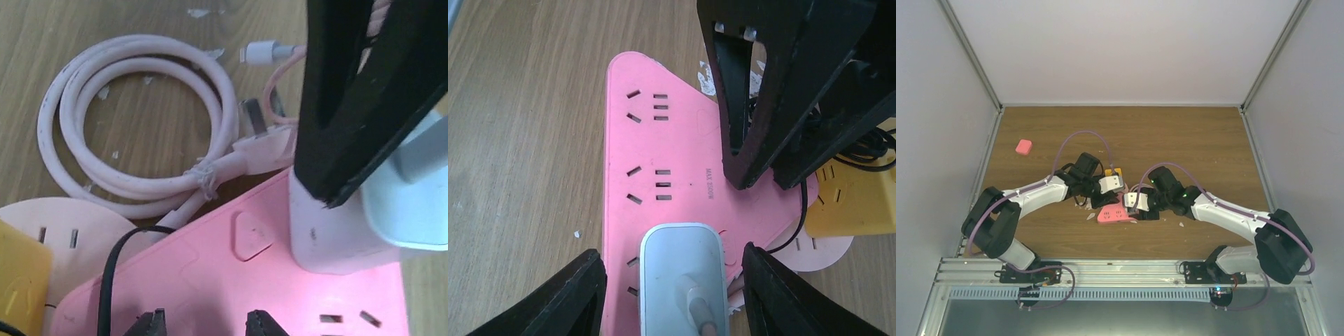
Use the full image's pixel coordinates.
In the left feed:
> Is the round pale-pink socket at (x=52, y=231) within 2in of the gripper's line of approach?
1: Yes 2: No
2
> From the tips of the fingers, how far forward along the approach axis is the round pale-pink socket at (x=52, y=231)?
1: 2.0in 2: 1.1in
1
